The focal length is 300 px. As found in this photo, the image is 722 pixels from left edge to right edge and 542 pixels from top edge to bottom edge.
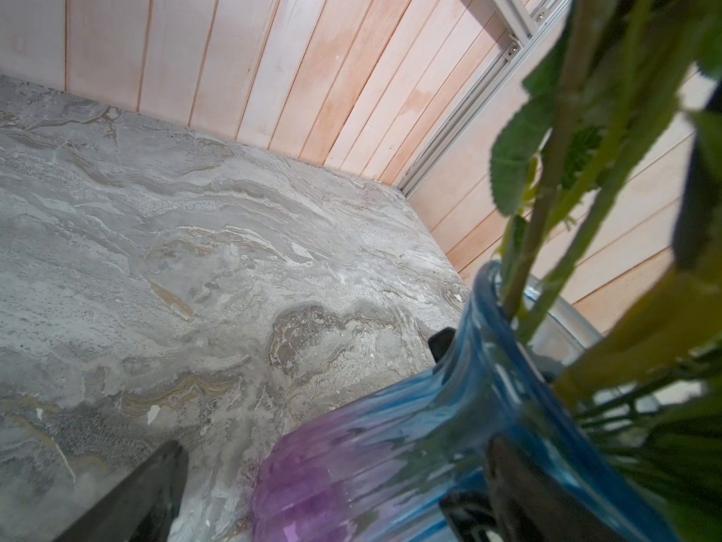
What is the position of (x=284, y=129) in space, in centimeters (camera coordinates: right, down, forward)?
(-14.6, -24.6, 56.4)

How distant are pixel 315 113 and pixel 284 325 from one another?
41.6 cm

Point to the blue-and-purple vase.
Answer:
(448, 422)

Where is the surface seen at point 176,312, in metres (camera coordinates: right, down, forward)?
(-0.167, 0.035, 0.258)

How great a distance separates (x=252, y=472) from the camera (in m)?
0.223

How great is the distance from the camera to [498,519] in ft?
0.287

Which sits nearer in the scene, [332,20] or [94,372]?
[94,372]

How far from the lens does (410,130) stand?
74.1 cm

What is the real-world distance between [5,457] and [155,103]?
1.430 ft

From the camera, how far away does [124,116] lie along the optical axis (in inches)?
14.33

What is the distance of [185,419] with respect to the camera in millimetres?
215

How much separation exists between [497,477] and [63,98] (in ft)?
1.665

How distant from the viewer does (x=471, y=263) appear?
2.544 feet

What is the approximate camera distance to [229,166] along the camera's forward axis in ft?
1.421

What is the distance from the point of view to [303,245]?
427mm

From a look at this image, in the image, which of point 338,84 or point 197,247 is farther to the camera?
point 338,84

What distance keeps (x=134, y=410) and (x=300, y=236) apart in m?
0.282

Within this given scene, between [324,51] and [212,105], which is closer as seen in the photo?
[212,105]
